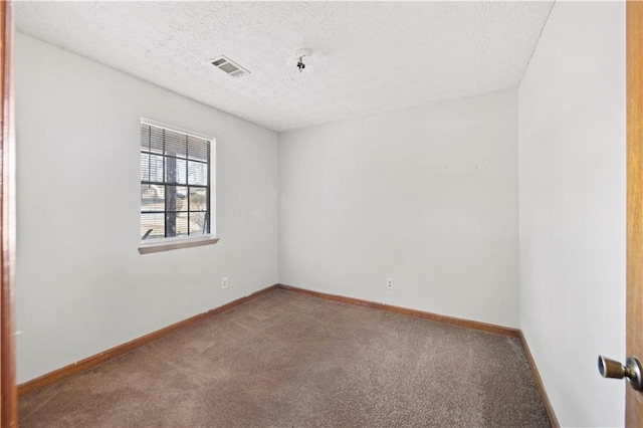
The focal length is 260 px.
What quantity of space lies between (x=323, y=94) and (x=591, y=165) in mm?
2317

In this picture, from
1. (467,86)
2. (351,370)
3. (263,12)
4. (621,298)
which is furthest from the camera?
(467,86)

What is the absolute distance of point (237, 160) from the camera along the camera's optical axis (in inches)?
138

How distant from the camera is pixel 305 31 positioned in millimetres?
1786

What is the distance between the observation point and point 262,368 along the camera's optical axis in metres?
2.15

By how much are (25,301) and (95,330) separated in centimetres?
53

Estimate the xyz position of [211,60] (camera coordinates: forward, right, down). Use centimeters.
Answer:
(214, -89, -125)

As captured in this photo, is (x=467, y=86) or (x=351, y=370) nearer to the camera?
(x=351, y=370)

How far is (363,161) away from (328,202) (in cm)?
76

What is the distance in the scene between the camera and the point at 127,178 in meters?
2.39

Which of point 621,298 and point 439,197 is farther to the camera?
point 439,197

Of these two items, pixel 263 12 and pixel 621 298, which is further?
pixel 263 12

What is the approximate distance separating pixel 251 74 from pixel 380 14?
124cm

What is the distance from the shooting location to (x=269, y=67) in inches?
88.8

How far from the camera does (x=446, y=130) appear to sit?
298cm

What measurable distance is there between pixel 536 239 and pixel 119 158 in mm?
3497

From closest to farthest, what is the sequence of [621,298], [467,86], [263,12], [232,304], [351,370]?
1. [621,298]
2. [263,12]
3. [351,370]
4. [467,86]
5. [232,304]

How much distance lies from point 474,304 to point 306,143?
9.79ft

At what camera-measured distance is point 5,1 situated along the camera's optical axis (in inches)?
20.3

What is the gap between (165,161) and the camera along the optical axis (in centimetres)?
278

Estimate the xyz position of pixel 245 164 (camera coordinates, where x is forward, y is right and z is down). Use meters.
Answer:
(3.63, -1.05, -0.69)

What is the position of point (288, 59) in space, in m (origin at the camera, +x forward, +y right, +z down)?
(2.08, -0.26, -1.22)

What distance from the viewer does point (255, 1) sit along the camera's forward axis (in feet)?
5.00
